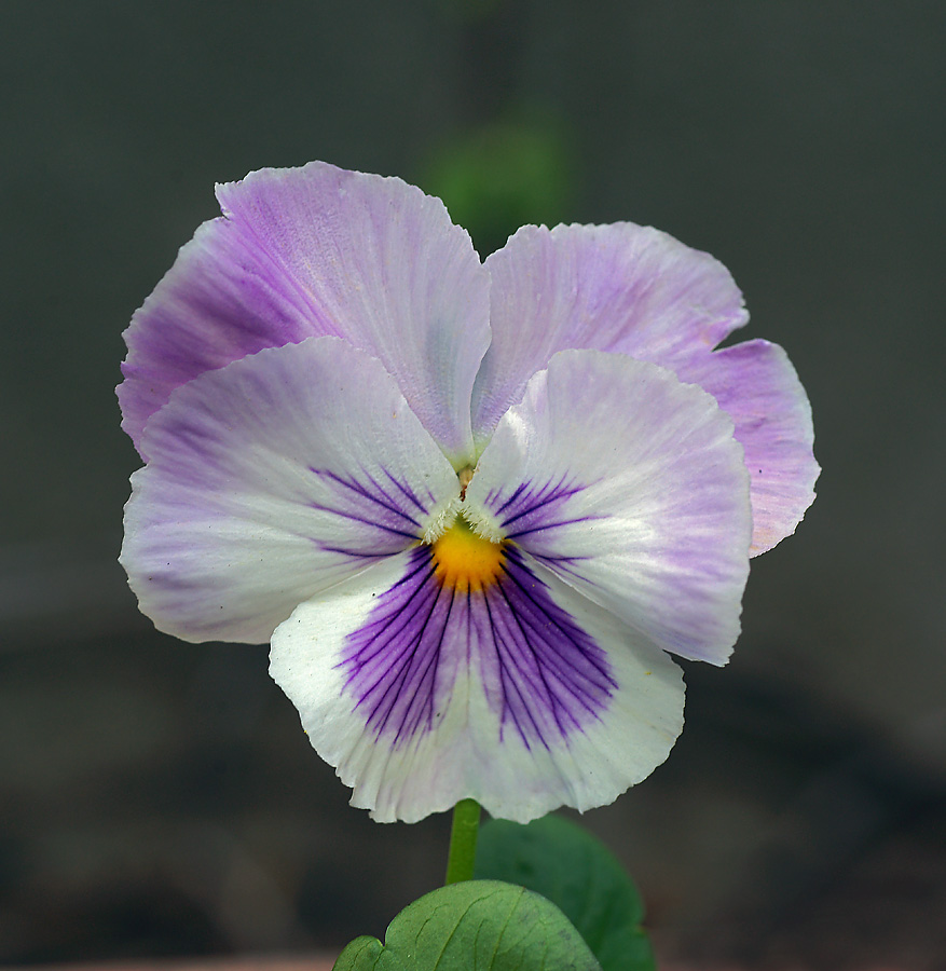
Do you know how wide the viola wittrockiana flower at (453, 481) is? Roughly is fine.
approx. 59mm
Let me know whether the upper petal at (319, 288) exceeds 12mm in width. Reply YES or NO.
YES
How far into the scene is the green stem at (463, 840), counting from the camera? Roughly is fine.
approx. 168mm
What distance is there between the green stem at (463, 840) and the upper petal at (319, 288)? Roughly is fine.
approx. 59mm
